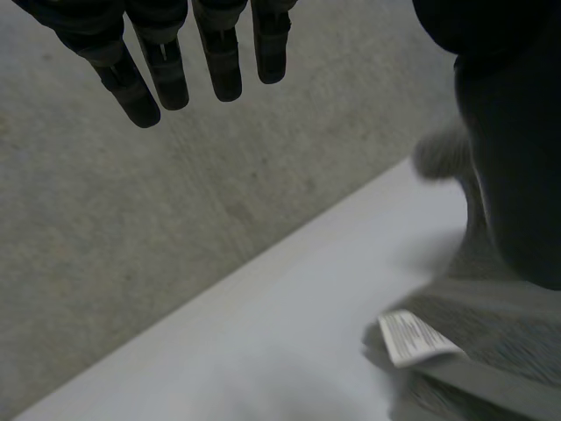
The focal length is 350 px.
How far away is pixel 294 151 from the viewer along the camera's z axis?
0.767 metres

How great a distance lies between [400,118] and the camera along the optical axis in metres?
0.909

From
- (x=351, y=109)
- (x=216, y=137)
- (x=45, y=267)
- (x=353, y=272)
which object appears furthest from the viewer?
(x=351, y=109)

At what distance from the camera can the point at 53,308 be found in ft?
1.842

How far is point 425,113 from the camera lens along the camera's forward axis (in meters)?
0.951

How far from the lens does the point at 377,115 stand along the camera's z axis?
2.872ft

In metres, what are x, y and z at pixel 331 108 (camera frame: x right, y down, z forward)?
(0.119, -0.249, 0.813)

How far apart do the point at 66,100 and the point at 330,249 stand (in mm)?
507

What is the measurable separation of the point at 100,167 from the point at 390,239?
1.625ft

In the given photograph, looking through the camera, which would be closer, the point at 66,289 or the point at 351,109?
the point at 66,289

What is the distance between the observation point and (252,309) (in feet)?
1.585

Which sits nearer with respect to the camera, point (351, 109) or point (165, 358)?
point (165, 358)

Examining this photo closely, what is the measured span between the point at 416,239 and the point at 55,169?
0.573 m

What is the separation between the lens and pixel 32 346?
1.800 feet

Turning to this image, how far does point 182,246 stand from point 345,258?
0.325m

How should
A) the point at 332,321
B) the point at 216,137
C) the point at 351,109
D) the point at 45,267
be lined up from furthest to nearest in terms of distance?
the point at 351,109 > the point at 216,137 > the point at 45,267 > the point at 332,321

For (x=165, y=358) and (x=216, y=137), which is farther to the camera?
(x=216, y=137)

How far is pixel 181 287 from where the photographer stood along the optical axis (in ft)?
2.147

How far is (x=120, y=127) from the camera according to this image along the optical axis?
0.611 metres

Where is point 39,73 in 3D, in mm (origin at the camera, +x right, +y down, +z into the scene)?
(-397, -230, 558)

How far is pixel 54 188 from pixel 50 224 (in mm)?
60

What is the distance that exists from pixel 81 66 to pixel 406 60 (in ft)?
2.545

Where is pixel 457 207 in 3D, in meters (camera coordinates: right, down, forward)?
(0.245, -0.008, 0.476)
